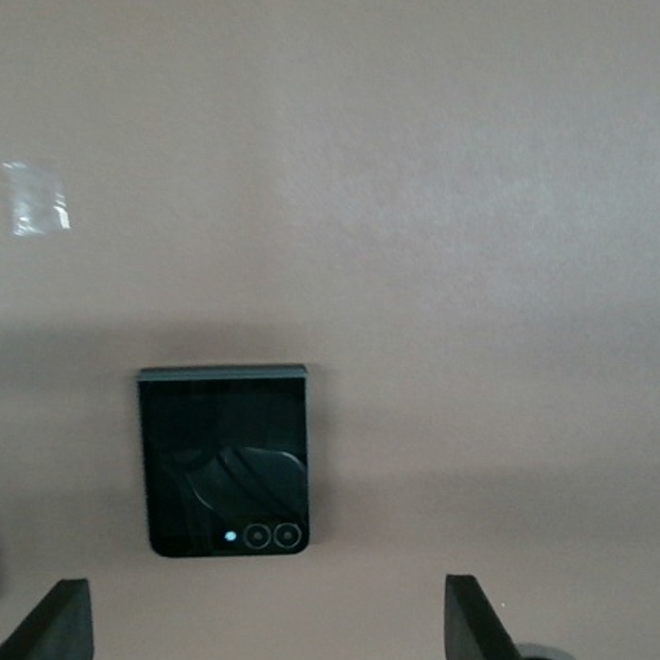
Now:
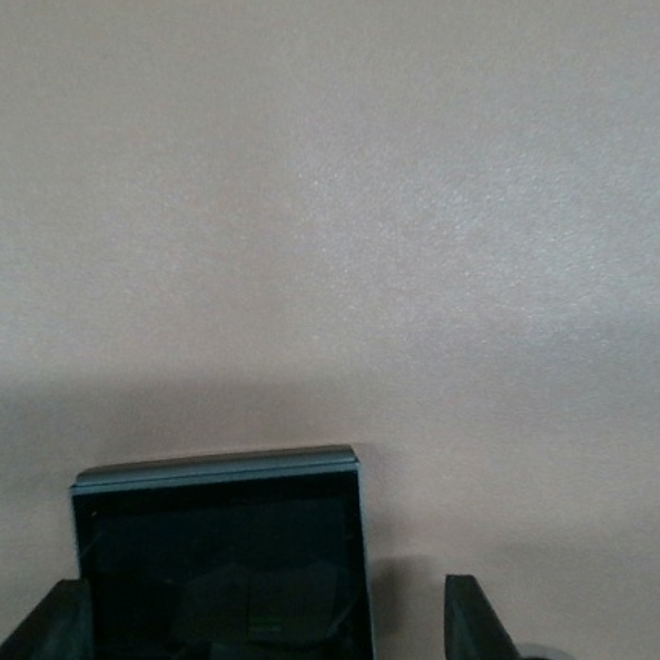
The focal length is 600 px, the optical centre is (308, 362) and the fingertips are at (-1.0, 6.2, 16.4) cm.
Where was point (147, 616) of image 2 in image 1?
[179, 451]
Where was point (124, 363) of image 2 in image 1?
[169, 305]
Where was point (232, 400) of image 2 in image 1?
[234, 331]
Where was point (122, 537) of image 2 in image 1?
[166, 406]
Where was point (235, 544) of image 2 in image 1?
[232, 415]
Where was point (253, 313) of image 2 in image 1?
[251, 279]
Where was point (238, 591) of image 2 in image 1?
[230, 446]
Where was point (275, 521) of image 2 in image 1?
[256, 403]
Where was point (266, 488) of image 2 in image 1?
[251, 383]
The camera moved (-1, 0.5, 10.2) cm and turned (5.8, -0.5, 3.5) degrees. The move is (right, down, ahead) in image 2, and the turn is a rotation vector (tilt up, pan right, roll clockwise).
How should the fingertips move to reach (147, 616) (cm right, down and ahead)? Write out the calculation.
In image 1: (179, 451)
Lens distortion: small
Corrected for the turn = (179, 451) rotated by (-5.8, 0.5, -3.5) degrees = (189, 522)
Shift in y = 522 - 616 = -94 px
Pixels from centre = 522 - 362 = 160 px
Depth = (focal length * move down - pixels from centre * move ahead) / shift = (600 * 0.5 - 160 * 10.2) / (-94) = (300 - 1632) / (-94) = -1332 / (-94) = 14.2 cm
Right of the camera = (x - centre x) * depth / focal length = (147 - 308) * 14.2 / 600 = -3.8 cm
Down from the camera = (y - centre y) * depth / focal length = (616 - 362) * 14.2 / 600 = 6.0 cm
Offset = (right, down, depth) - fingertips = (-3.8, 6.0, 14.2) - (-1.0, 6.2, 16.4) = (-2.8, -0.2, -2.2) cm
Between the fingers? maybe
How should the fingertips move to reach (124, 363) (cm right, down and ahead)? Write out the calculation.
In image 1: (169, 305)
Lens distortion: small
Corrected for the turn = (169, 305) rotated by (-5.8, 0.5, -3.5) degrees = (174, 374)
Shift in x = 174 - 124 = 50 px
Pixels from centre = 174 - 308 = -134 px
Depth = (focal length * move right - pixels from centre * move ahead) / shift = (600 * (-1) - (-134) * 10.2) / 50 = (-600 - (-1366.8)) / 50 = 766.8 / 50 = 15.3 cm
Right of the camera = (x - centre x) * depth / focal length = (124 - 308) * 15.3 / 600 = -4.7 cm
Down from the camera = (y - centre y) * depth / focal length = (363 - 362) * 15.3 / 600 = 0.0 cm
Offset = (right, down, depth) - fingertips = (-4.7, 0.0, 15.3) - (-1.0, 6.2, 16.4) = (-3.7, -6.2, -1.1) cm
Between the fingers? no
